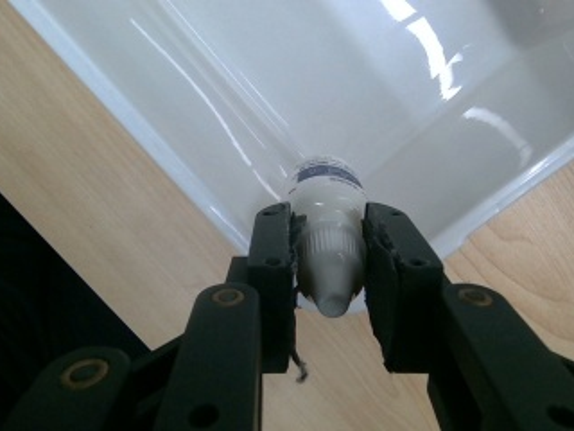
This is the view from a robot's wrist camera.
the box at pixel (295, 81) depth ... 8.9 inches
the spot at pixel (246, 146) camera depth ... 9.5 inches
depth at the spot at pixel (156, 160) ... 4.8 inches
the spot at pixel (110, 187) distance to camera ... 10.2 inches
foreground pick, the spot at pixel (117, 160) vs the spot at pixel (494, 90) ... The spot at pixel (494, 90)
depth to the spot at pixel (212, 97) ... 9.3 inches
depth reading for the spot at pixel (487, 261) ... 9.5 inches
